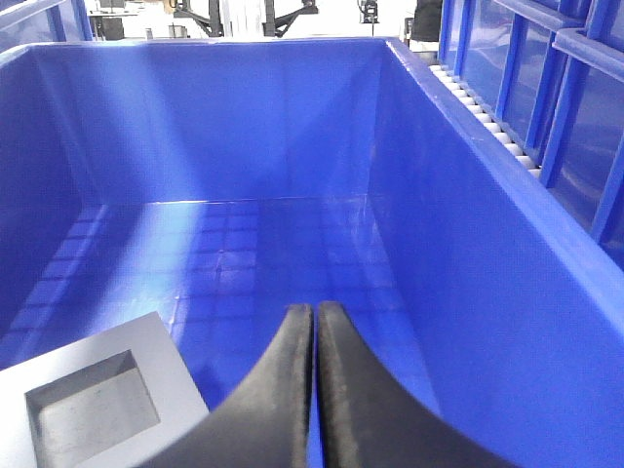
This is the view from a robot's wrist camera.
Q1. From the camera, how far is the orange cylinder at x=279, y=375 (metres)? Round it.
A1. not visible

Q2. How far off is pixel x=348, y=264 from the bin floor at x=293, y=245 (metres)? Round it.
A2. roughly 0.06 metres

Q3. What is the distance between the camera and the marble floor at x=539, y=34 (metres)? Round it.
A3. marble floor not visible

